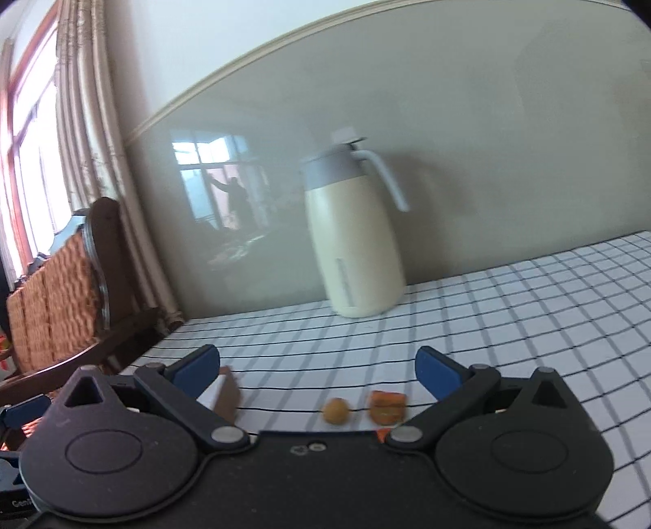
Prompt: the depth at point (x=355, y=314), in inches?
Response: about 19.1 inches

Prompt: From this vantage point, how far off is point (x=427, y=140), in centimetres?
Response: about 49.2 centimetres

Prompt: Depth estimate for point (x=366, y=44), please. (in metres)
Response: about 0.457 metres

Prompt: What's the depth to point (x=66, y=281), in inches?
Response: about 27.0 inches

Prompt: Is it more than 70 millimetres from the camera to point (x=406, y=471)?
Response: no

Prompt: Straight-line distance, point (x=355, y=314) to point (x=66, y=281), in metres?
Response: about 0.851 metres

